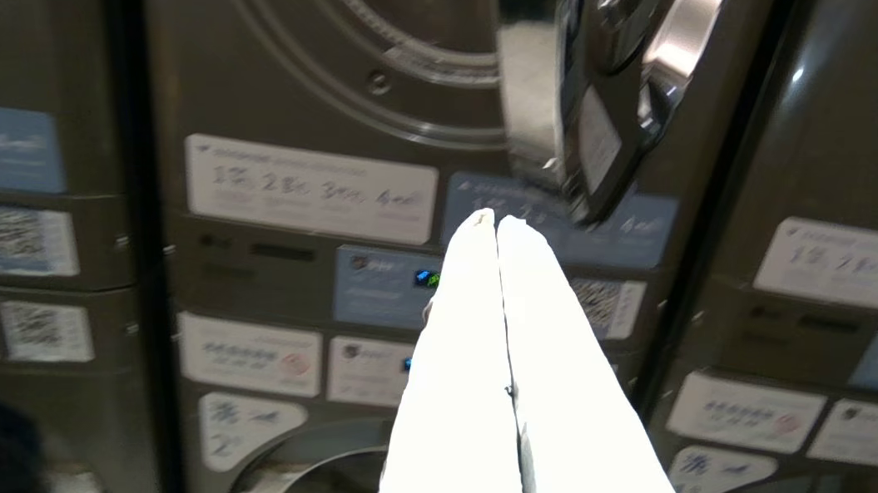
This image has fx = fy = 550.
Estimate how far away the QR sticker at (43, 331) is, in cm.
70.3
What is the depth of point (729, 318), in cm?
72.8
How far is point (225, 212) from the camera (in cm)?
65.2
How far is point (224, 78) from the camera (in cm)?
58.8
